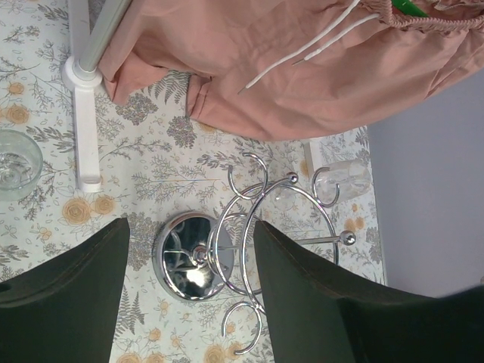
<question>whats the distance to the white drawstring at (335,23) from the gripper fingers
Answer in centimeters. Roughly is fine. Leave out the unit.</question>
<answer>32</answer>
